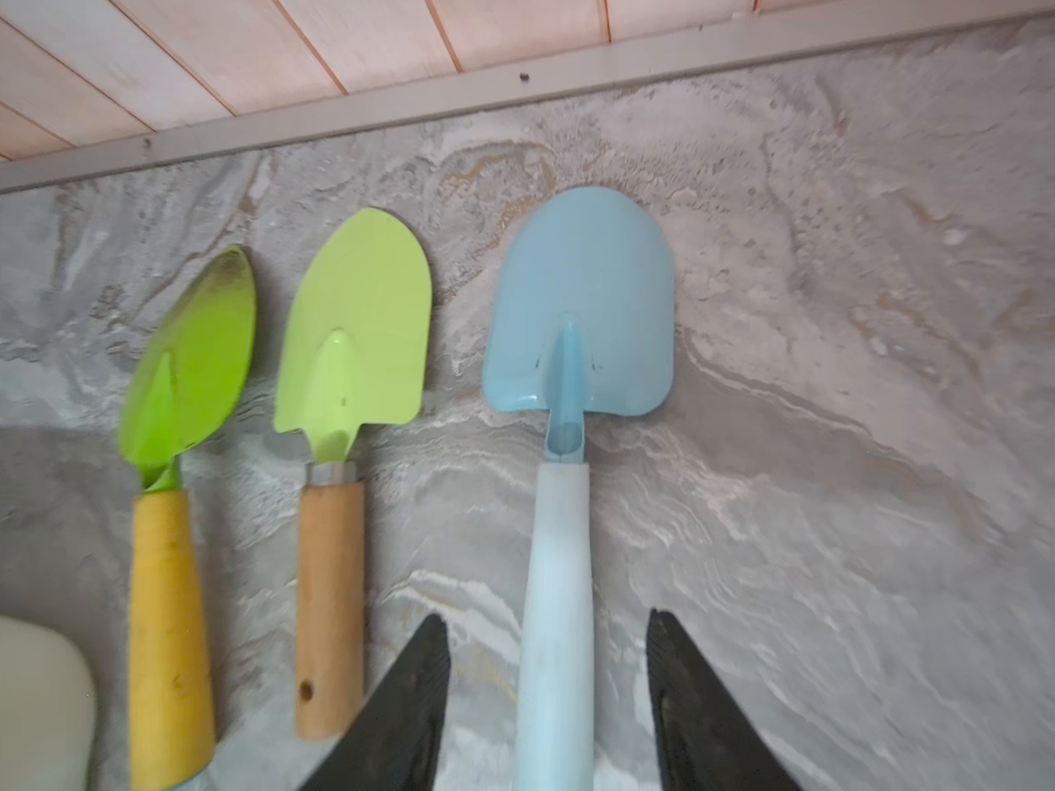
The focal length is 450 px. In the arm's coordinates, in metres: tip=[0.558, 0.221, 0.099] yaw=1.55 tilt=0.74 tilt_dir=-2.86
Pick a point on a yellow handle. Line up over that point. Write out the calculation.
Yellow handle: at (171, 697)
Where the gripper would land: (591, 600)
Error right in the image ≈ -0.156 m
Error up in the image ≈ -0.040 m
Image right, in the arm's axes = (cos(yaw), sin(yaw)) = (cos(1.55), sin(1.55)) = (0.021, 1.000)
Image up, in the arm's axes = (-sin(yaw), cos(yaw)) = (-1.000, 0.021)
Move = error right * image right + error up * image up = -0.156 * (0.021, 1.000) + (-0.040) * (-1.000, 0.021) = (0.037, -0.157) m
New position = tip + move = (0.558, 0.221) + (0.037, -0.157) = (0.595, 0.064) m
Length of the move = sqrt(0.037^2 + (-0.157)^2) = 0.161 m
Lined up before the move (within 0.02 m)? 0.161 >= 0.02, so no
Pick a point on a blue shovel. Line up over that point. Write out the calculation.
Blue shovel: at (581, 330)
Where the gripper would land: (591, 600)
Error right in the image ≈ -0.002 m
Error up in the image ≈ 0.077 m
Image right, in the arm's axes = (cos(yaw), sin(yaw)) = (cos(1.55), sin(1.55)) = (0.021, 1.000)
Image up, in the arm's axes = (-sin(yaw), cos(yaw)) = (-1.000, 0.021)
Move = error right * image right + error up * image up = -0.002 * (0.021, 1.000) + 0.077 * (-1.000, 0.021) = (-0.077, 0.000) m
New position = tip + move = (0.558, 0.221) + (-0.077, 0.000) = (0.481, 0.221) m
Length of the move = sqrt((-0.077)^2 + 0.000^2) = 0.077 m
Lined up before the move (within 0.02 m)? 0.077 >= 0.02, so no
